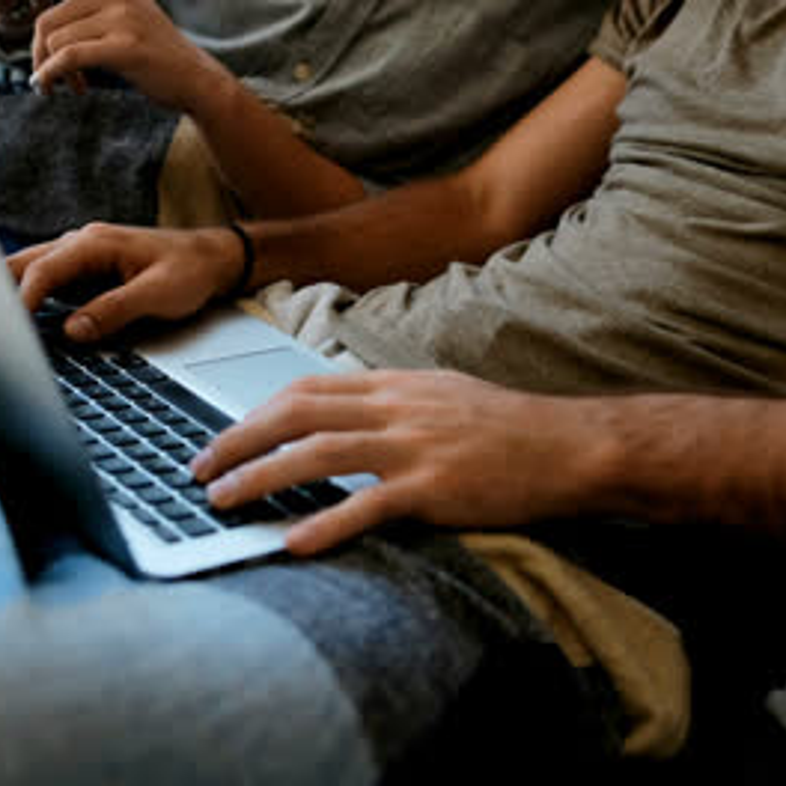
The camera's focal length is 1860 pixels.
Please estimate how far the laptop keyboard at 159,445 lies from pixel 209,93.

52 centimeters

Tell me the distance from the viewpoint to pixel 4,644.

91 centimeters

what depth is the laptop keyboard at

118 centimeters

